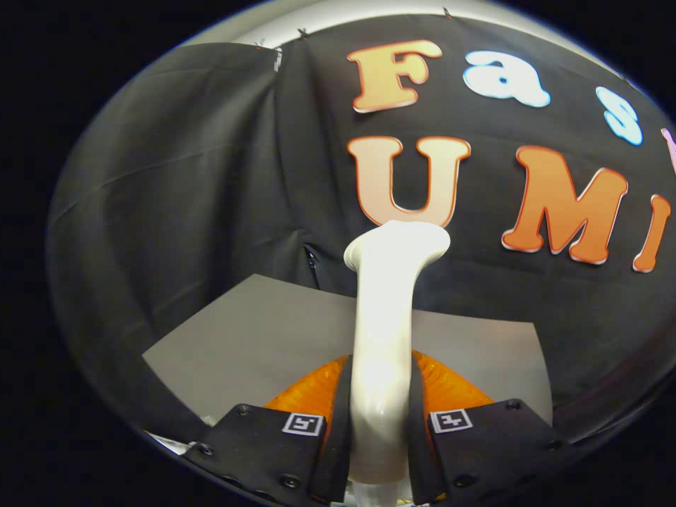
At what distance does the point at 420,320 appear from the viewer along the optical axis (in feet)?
0.96

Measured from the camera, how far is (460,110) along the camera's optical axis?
16.43 inches

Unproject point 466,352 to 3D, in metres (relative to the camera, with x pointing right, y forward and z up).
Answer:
(0.148, 0.218, -0.136)

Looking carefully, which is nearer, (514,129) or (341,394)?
(341,394)

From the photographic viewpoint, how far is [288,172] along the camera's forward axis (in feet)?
2.41

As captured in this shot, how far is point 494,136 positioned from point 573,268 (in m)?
0.49

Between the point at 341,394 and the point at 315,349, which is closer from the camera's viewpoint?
the point at 341,394

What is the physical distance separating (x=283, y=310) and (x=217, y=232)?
0.40 meters

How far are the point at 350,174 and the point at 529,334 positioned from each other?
0.64 meters

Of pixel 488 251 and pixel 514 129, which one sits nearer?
pixel 514 129

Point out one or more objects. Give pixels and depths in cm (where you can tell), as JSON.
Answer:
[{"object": "glossy white plastic garment steamer", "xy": [384, 331]}, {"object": "booth wall", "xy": [190, 175]}, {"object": "grey tabletop", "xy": [253, 331], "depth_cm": 29.8}]

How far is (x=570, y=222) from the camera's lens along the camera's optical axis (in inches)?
14.38

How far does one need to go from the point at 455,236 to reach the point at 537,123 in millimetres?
456

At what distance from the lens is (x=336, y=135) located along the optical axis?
2.015 ft

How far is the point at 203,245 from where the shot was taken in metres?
0.56

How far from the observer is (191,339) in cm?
27.7

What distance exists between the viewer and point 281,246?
0.78 metres

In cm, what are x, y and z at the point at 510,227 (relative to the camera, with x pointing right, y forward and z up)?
(44.6, 48.0, 8.5)
